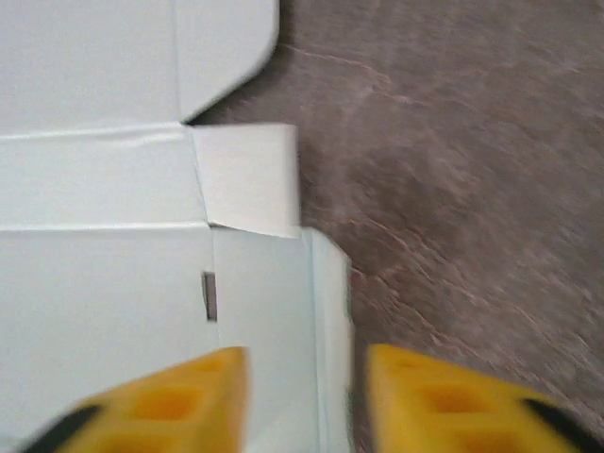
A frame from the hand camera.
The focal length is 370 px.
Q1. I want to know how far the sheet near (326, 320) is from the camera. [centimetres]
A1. approx. 13.9 centimetres

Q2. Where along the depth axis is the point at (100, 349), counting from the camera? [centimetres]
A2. approx. 16.3 centimetres

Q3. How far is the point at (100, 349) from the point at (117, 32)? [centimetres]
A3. approx. 13.3 centimetres

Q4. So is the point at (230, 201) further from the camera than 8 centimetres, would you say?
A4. yes

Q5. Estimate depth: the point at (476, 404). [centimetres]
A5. approx. 6.9 centimetres

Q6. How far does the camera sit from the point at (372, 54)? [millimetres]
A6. approx. 125 millimetres

